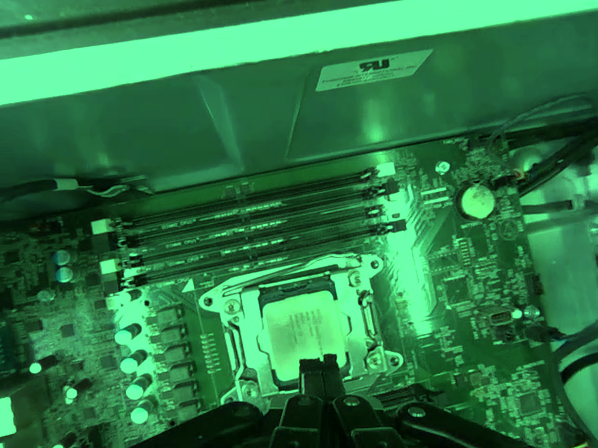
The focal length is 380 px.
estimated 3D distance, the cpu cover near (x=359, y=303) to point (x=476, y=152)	11 centimetres
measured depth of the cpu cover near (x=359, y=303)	21 centimetres
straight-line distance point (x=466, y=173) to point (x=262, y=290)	14 centimetres
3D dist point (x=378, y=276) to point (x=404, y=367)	5 centimetres
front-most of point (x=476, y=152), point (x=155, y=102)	Point (x=155, y=102)
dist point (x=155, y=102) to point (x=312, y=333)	14 centimetres
